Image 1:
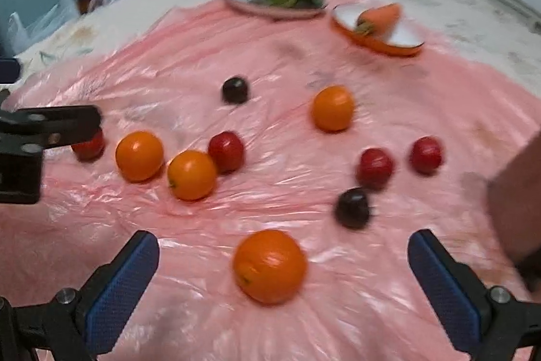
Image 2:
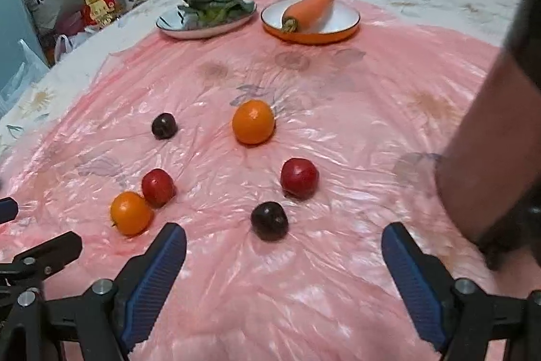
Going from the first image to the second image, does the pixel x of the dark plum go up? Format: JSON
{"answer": "no"}
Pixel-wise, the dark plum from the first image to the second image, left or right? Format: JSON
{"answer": "left"}
